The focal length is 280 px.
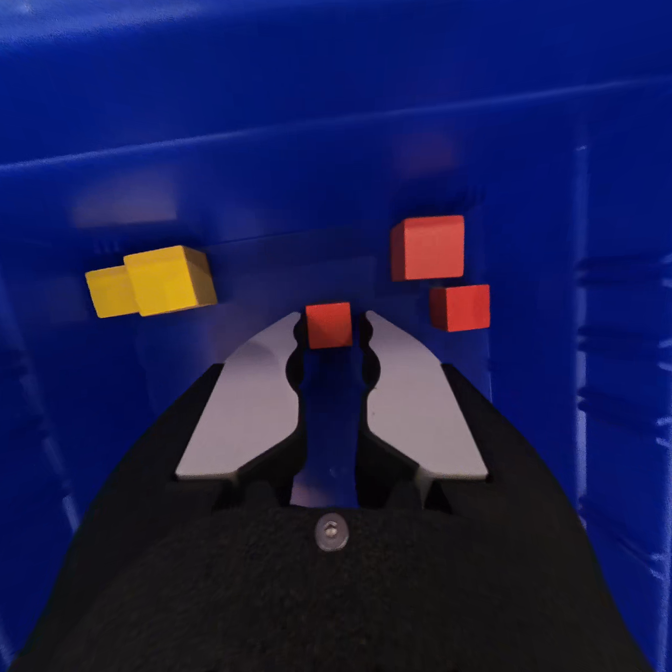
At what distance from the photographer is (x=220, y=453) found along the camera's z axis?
6.6 cm

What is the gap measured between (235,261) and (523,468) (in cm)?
13.8

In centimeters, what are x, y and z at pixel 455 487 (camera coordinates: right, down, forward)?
(2.5, 3.2, 6.0)

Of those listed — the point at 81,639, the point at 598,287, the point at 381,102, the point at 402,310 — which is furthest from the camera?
the point at 402,310

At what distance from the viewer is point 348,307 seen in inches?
5.19

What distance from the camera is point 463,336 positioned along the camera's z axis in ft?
0.498

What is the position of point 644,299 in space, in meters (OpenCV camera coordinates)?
(0.090, -0.011, 0.082)

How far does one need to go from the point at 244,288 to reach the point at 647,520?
0.177m

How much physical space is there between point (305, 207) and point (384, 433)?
0.292ft

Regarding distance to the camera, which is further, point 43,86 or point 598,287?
point 598,287

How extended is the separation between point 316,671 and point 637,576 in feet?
0.422

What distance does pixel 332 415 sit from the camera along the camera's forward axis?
156mm

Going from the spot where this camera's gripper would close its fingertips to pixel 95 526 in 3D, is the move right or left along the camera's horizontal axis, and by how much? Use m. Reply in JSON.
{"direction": "left", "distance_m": 0.044}

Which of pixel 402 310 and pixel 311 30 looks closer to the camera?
pixel 311 30

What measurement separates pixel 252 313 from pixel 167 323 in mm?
43

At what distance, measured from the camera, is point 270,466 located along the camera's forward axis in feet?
0.219

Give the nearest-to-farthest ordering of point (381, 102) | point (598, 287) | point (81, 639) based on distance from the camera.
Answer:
point (81, 639), point (381, 102), point (598, 287)

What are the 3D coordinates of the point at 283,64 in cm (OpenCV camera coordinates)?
(-0.9, -4.8, 5.0)

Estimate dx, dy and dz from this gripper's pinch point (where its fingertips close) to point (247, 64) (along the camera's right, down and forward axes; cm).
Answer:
(-1.4, -3.7, -9.4)

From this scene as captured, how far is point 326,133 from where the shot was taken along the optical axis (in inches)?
2.76

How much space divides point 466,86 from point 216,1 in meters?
0.050

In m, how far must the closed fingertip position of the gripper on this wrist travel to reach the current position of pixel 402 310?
0.037

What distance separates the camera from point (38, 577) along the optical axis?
0.300 feet

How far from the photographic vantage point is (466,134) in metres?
0.078

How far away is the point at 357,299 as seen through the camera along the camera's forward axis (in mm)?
147

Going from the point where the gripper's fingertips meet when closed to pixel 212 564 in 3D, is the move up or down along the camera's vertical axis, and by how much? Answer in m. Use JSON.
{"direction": "down", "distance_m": 0.046}

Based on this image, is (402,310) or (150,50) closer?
(150,50)
